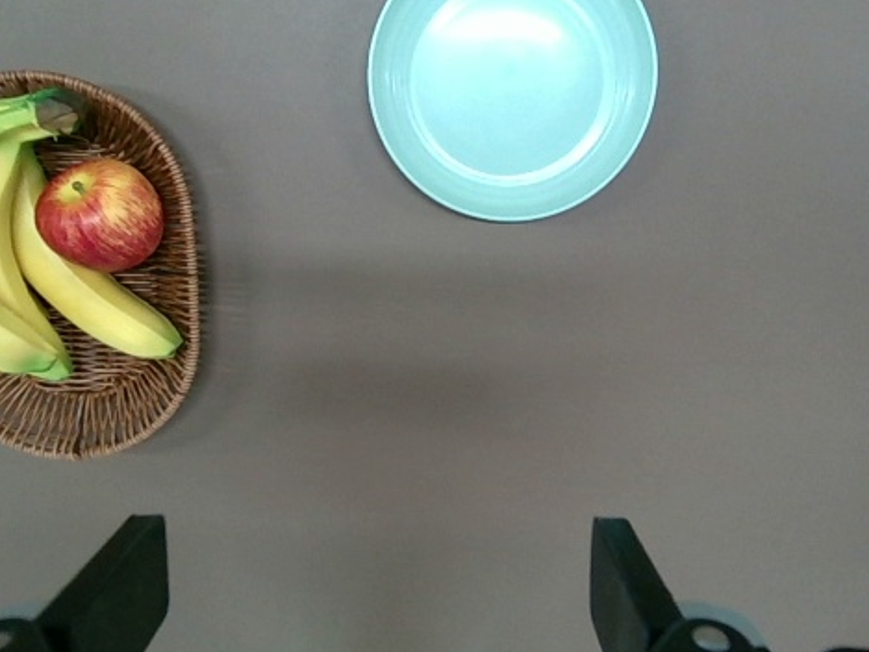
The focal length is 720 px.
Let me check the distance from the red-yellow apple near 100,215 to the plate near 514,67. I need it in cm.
It's about 29.4 centimeters.
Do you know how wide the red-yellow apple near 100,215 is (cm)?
About 7.6 centimeters.
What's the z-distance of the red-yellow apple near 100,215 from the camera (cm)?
Approximately 45.6 centimeters.
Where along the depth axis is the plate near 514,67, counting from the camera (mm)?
Its depth is about 505 millimeters.
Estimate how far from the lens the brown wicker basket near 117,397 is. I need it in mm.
Depth: 542 millimeters.
